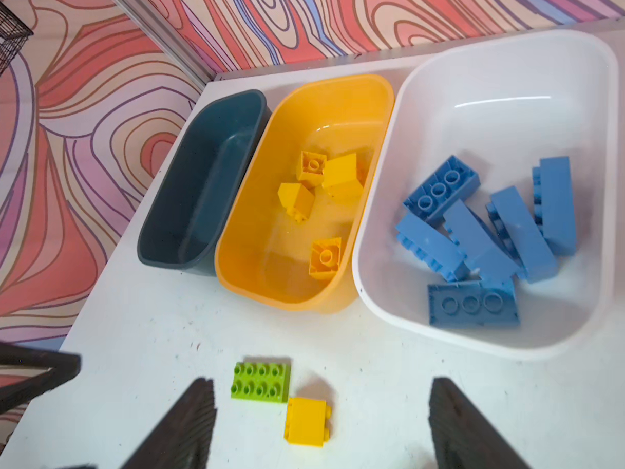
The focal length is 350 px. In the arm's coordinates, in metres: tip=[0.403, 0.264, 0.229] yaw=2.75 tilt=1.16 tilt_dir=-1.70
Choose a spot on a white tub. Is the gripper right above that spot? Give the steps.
White tub: at (502, 104)
Spot straight below the gripper: (462, 435)
Offset right in the image ≈ 0.103 m
Offset up in the image ≈ 0.254 m
Image right, in the arm's axes = (cos(yaw), sin(yaw)) = (cos(2.75), sin(2.75)) = (-0.924, 0.382)
Image up, in the arm's axes = (-sin(yaw), cos(yaw)) = (-0.382, -0.924)
Move = offset right × image right + offset up × image up = 0.103 × (-0.924, 0.382) + 0.254 × (-0.382, -0.924) = (-0.192, -0.195) m
Target = tip + move = (0.403, 0.264) + (-0.192, -0.195) = (0.211, 0.069) m
Distance to move = √((-0.192)² + (-0.195)²) = 0.274 m
Lined up (within 0.02 m)? 0.274 ≥ 0.02, so no
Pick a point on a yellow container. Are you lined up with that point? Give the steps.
Yellow container: at (330, 118)
Spot straight below the gripper: (462, 435)
Offset right in the image ≈ -0.080 m
Offset up in the image ≈ 0.325 m
Image right, in the arm's axes = (cos(yaw), sin(yaw)) = (cos(2.75), sin(2.75)) = (-0.924, 0.382)
Image up, in the arm's axes = (-sin(yaw), cos(yaw)) = (-0.382, -0.924)
Move = offset right × image right + offset up × image up = -0.080 × (-0.924, 0.382) + 0.325 × (-0.382, -0.924) = (-0.050, -0.331) m
Target = tip + move = (0.403, 0.264) + (-0.050, -0.331) = (0.353, -0.067) m
Distance to move = √((-0.050)² + (-0.331)²) = 0.335 m
Lined up (within 0.02 m)? 0.335 ≥ 0.02, so no
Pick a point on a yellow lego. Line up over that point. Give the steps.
Yellow lego: at (306, 431)
Spot straight below the gripper: (462, 435)
Offset right in the image ≈ -0.119 m
Offset up in the image ≈ 0.006 m
Image right, in the arm's axes = (cos(yaw), sin(yaw)) = (cos(2.75), sin(2.75)) = (-0.924, 0.382)
Image up, in the arm's axes = (-sin(yaw), cos(yaw)) = (-0.382, -0.924)
Move = offset right × image right + offset up × image up = -0.119 × (-0.924, 0.382) + 0.006 × (-0.382, -0.924) = (0.108, -0.051) m
Target = tip + move = (0.403, 0.264) + (0.108, -0.051) = (0.511, 0.213) m
Distance to move = √(0.108² + (-0.051)²) = 0.119 m
Lined up before moving (within 0.02 m)? 0.119 ≥ 0.02, so no
